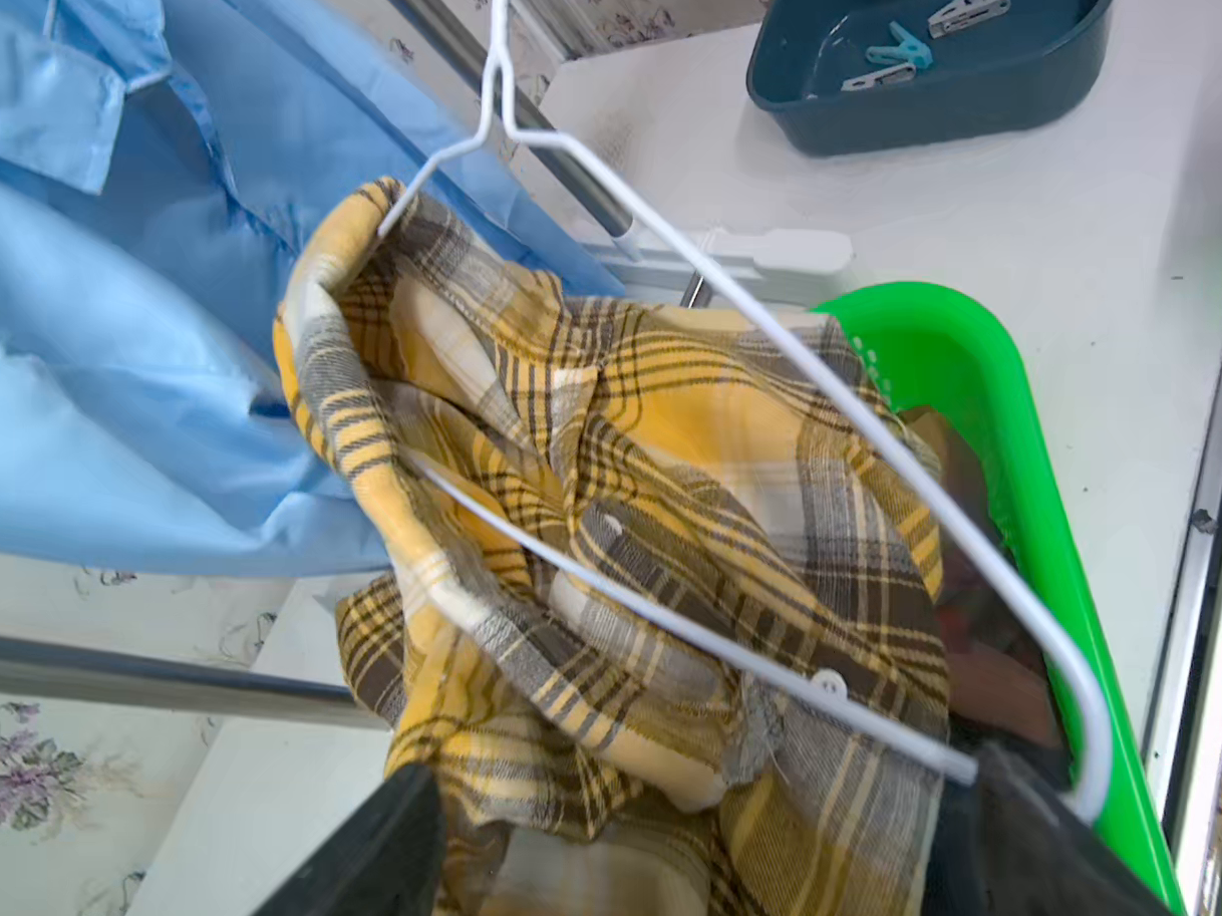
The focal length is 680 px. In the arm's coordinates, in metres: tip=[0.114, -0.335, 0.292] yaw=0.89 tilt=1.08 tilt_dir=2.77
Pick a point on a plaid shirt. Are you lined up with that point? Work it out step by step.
Plaid shirt: at (691, 840)
Going straight down, the gripper lands at: (1021, 818)
Offset right in the picture ≈ -0.090 m
Offset up in the picture ≈ -0.007 m
Picture right, in the arm's axes = (cos(yaw), sin(yaw)) = (cos(0.89), sin(0.89)) = (0.629, 0.777)
Picture up, in the arm's axes = (-sin(yaw), cos(yaw)) = (-0.777, 0.629)
Move = offset right * picture right + offset up * picture up = -0.090 * (0.629, 0.777) + (-0.007) * (-0.777, 0.629) = (-0.051, -0.074) m
Target = tip + move = (0.114, -0.335) + (-0.051, -0.074) = (0.063, -0.409) m
Distance to move = sqrt((-0.051)^2 + (-0.074)^2) = 0.090 m
Lined up (within 0.02 m)? 0.090 >= 0.02, so no
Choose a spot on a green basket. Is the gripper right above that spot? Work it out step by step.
Green basket: at (945, 363)
Going straight down, the gripper lands at: (1021, 818)
Offset right in the picture ≈ 0.018 m (measured in the arm's xy plane; from this camera angle, the point appears left of the landing spot)
Offset up in the picture ≈ 0.182 m
Picture right, in the arm's axes = (cos(yaw), sin(yaw)) = (cos(0.89), sin(0.89)) = (0.629, 0.777)
Picture up, in the arm's axes = (-sin(yaw), cos(yaw)) = (-0.777, 0.629)
Move = offset right * picture right + offset up * picture up = 0.018 * (0.629, 0.777) + 0.182 * (-0.777, 0.629) = (-0.130, 0.128) m
Target = tip + move = (0.114, -0.335) + (-0.130, 0.128) = (-0.016, -0.207) m
Distance to move = sqrt((-0.130)^2 + 0.128^2) = 0.182 m
Lined up (within 0.02 m)? 0.182 >= 0.02, so no
